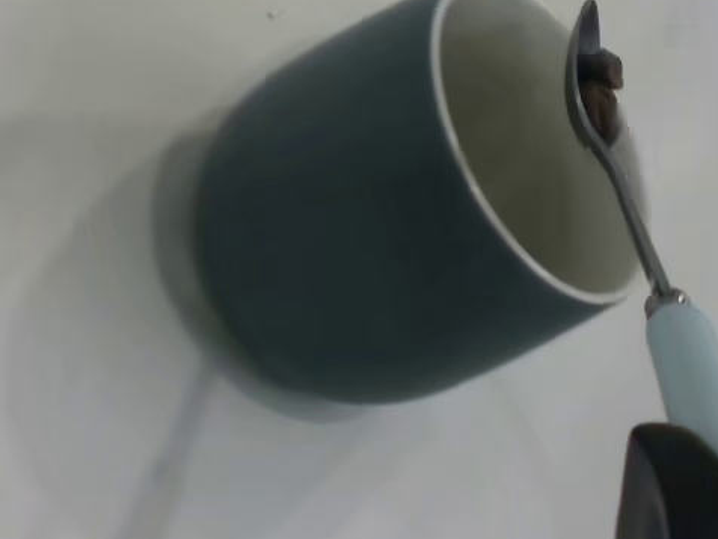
| measured depth of the grey cup at x=349, y=243 | 19.1 cm. |
| distance from camera to the surface at x=715, y=511 | 10.2 cm. |
| 3D dist the surface at x=353, y=59 to the grey cup at x=349, y=243 | 3.9 cm. |
| the surface at x=353, y=59 or the surface at x=537, y=221 farther away | The surface at x=537, y=221. |
| the surface at x=299, y=536 → the surface at x=68, y=168 length | 10.7 cm. |
